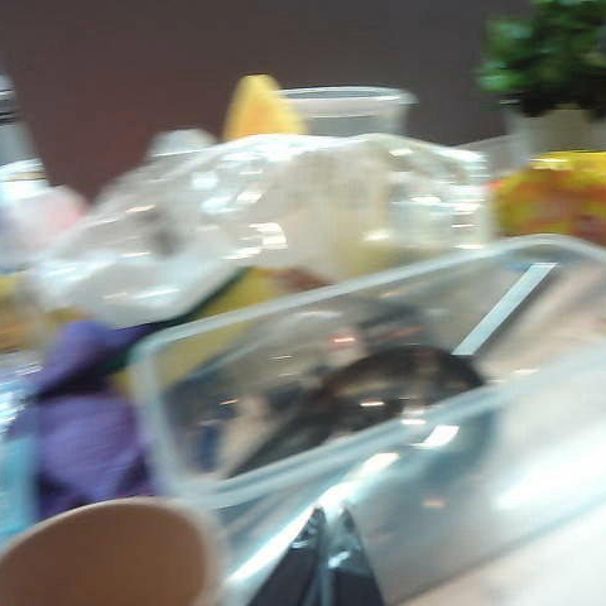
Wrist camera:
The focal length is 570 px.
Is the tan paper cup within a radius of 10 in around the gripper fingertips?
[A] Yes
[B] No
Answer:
[A] Yes
